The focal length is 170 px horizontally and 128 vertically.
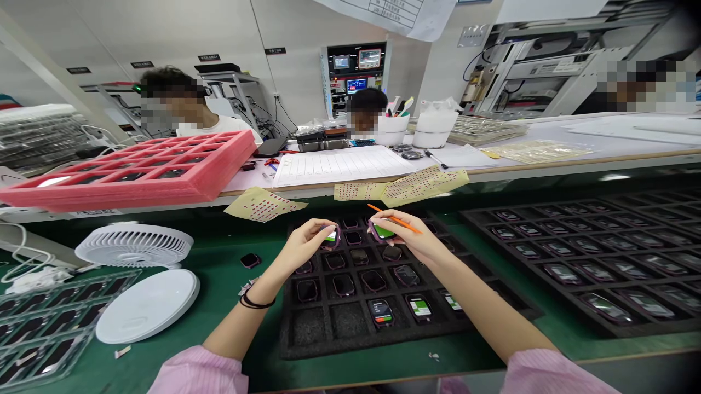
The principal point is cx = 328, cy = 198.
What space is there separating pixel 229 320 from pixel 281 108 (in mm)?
3386

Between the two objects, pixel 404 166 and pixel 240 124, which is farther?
pixel 240 124

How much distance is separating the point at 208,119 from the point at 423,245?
124.6cm

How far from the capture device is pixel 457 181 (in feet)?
1.240

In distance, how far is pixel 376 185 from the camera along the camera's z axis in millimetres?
376

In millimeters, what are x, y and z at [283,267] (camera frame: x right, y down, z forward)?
(-65, 131, 250)

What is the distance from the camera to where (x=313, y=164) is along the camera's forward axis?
1.421ft

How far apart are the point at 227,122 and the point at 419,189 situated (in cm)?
110.6

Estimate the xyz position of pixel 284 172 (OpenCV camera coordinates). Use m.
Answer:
(-0.102, -0.080, 0.406)

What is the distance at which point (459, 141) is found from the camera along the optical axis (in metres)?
0.510

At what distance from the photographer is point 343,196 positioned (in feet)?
1.297

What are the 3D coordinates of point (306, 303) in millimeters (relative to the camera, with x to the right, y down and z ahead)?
(-40, 264, 330)

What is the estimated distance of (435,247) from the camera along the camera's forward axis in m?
0.244

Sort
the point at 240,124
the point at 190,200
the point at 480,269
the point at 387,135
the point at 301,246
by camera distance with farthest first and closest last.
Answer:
the point at 240,124
the point at 387,135
the point at 480,269
the point at 190,200
the point at 301,246

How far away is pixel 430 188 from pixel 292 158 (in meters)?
0.361

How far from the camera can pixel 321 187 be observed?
36.4 cm

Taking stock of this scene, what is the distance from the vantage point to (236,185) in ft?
1.228

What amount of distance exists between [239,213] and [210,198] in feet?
0.334

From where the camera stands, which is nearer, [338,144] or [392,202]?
[392,202]

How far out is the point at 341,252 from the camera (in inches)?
16.99

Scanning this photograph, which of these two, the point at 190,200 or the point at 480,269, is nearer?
the point at 190,200

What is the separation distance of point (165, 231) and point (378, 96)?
1040 millimetres

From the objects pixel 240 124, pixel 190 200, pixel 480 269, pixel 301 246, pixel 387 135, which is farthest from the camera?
pixel 240 124
